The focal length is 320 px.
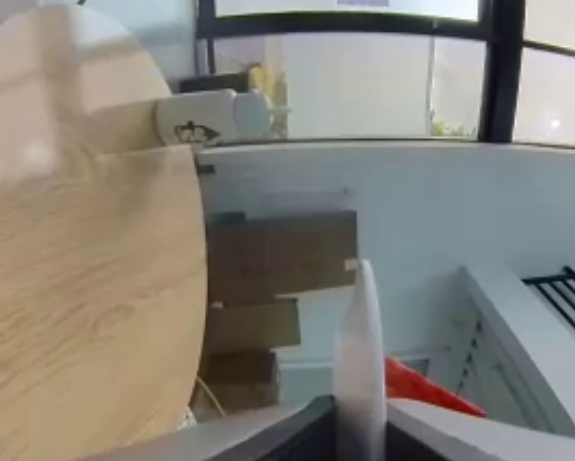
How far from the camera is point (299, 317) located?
295.2cm

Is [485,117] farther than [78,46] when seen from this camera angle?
Yes

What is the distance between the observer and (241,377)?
2747 mm

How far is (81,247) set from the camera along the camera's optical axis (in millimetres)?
311

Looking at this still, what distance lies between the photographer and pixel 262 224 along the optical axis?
2.369 m

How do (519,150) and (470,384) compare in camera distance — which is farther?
(470,384)

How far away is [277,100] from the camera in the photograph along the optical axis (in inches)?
99.11

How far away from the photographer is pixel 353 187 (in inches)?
95.33

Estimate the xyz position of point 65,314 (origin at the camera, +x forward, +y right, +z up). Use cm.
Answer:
(27.9, -20.7, -7.5)

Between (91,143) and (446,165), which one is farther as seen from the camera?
(446,165)

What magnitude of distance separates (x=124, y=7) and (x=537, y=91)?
308.2cm

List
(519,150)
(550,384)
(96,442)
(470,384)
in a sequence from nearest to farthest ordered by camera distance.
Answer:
(96,442) < (550,384) < (519,150) < (470,384)

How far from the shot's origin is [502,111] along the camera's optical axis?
2.291 metres

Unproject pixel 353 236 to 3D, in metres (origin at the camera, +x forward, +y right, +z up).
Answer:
(2.356, 0.479, -0.047)

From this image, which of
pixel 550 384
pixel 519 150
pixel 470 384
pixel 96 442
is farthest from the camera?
pixel 470 384

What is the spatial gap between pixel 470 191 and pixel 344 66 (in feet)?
4.636

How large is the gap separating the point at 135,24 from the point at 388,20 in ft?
5.772

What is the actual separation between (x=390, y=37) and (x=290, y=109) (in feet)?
3.157

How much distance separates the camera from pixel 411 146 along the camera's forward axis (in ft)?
7.503

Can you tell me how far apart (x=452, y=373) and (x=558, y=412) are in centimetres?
185.0

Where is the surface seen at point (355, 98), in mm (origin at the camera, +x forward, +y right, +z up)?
(2452, 514, 1053)

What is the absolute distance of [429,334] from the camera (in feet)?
9.564

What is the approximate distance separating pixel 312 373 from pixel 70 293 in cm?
329.7
